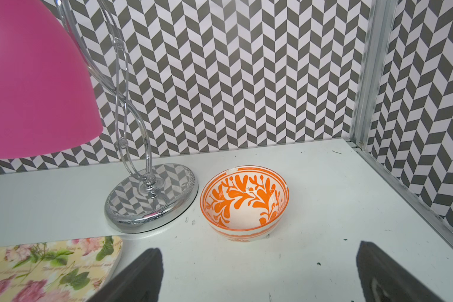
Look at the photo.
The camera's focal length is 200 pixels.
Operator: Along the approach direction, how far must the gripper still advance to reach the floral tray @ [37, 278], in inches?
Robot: 3.0 in
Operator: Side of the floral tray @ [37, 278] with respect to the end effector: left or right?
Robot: left
